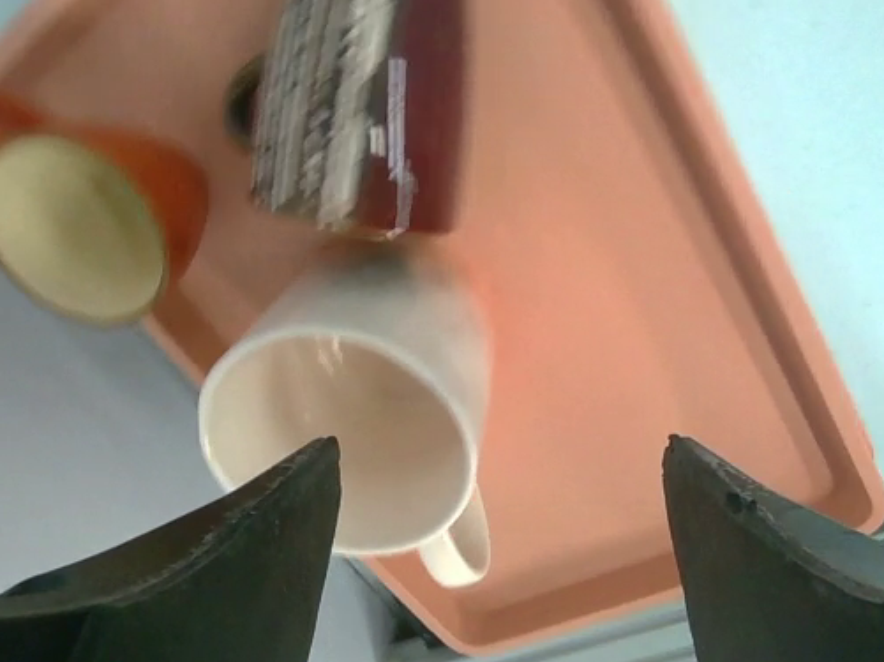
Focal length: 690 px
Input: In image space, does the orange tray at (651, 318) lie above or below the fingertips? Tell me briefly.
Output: In the picture, the orange tray at (651, 318) is above the fingertips.
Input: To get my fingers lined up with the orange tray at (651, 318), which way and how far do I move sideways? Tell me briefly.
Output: 0.060m right, approximately.
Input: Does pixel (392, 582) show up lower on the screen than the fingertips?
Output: Yes.
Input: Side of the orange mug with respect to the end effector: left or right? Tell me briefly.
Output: Left for the orange mug.
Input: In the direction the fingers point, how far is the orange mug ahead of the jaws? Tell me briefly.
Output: 0.100m more.
